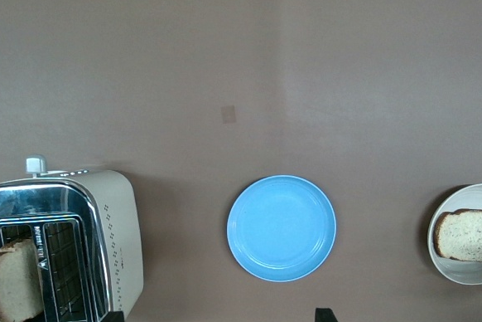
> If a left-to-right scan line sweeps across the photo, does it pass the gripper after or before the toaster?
after
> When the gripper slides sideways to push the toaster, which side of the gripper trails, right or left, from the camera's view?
right
